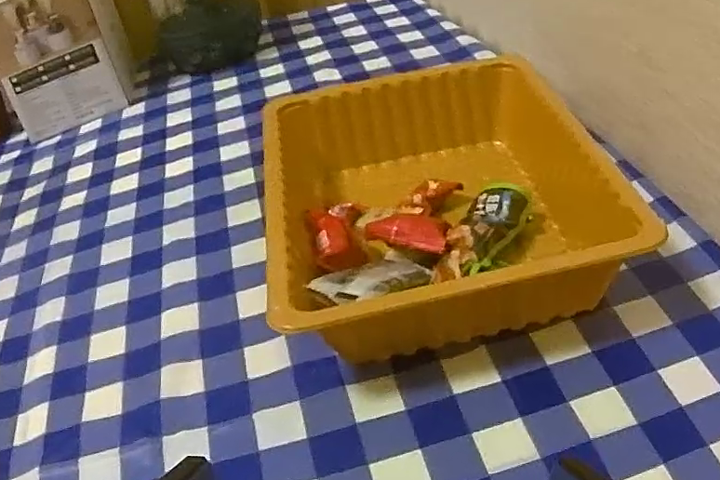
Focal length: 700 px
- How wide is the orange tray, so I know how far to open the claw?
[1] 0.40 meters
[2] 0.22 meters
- [2]
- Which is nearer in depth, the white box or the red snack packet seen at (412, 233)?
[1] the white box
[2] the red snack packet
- [2]
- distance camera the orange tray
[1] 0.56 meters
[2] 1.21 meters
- [1]
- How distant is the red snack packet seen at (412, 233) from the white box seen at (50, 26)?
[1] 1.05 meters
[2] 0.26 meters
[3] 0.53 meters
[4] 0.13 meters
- [3]
